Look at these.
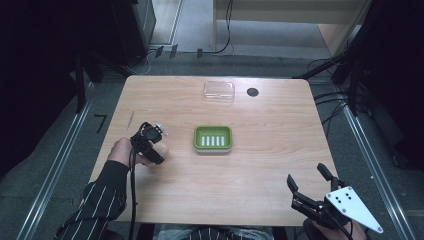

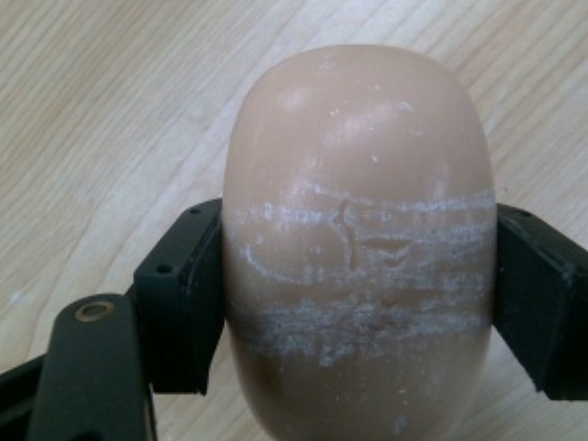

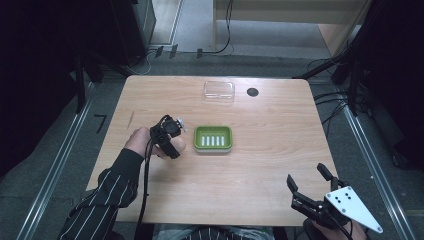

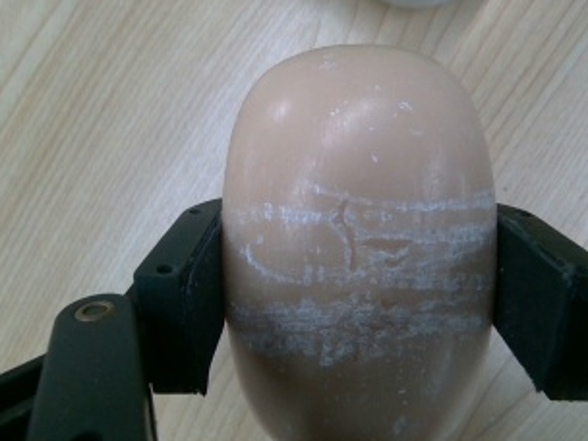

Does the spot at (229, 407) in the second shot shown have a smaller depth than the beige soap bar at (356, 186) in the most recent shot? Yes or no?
No.
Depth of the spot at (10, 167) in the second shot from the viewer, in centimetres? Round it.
Around 14 cm.
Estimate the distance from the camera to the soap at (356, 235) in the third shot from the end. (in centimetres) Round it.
Around 7 cm.
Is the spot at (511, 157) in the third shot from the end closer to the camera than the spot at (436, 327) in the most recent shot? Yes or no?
No.
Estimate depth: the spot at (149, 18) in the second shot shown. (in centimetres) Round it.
Around 13 cm.
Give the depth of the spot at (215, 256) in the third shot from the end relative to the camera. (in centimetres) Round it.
Around 8 cm.
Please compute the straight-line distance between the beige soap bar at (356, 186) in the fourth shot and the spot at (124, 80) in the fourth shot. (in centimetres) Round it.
Around 12 cm.
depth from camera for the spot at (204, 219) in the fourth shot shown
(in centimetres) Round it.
Around 9 cm.
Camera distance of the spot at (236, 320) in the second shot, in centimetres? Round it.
Around 8 cm.
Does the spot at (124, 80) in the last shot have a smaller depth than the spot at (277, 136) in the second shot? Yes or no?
No.
